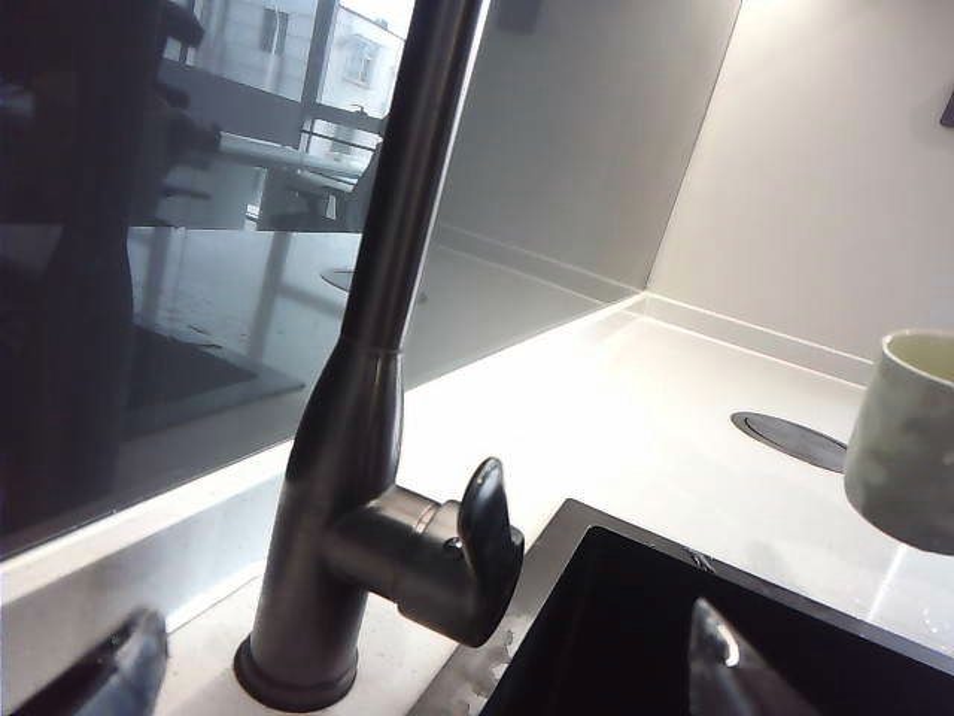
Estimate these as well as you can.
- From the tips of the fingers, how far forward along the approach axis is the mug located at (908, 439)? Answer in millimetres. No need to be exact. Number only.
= 231
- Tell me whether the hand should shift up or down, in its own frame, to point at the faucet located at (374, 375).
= down
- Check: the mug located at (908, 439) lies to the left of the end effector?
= no
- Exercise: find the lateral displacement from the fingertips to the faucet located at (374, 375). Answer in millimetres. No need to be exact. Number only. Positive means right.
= -32
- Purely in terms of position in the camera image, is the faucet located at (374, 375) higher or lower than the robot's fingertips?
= higher
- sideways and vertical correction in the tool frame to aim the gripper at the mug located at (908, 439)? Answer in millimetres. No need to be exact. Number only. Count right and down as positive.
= [228, 131]
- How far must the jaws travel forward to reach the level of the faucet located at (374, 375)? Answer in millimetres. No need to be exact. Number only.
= 139
